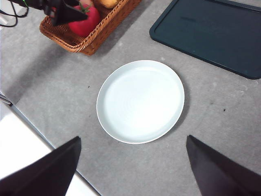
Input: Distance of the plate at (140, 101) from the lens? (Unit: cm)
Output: approximately 38.6 cm
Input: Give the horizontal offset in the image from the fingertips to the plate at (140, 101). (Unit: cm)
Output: right by 1.5 cm
